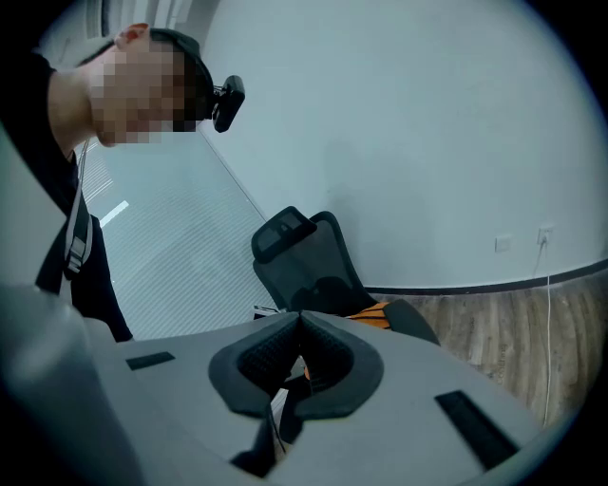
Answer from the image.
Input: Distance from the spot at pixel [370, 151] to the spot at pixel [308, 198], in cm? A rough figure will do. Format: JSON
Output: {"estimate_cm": 49}
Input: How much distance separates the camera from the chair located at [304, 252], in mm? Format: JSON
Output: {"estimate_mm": 682}
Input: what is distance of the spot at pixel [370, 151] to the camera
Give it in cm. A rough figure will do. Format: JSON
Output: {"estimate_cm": 55}
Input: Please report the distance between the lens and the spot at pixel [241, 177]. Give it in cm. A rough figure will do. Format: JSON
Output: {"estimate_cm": 89}
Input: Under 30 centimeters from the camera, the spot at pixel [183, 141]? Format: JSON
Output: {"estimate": false}
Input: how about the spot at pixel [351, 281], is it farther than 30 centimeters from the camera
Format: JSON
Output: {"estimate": true}
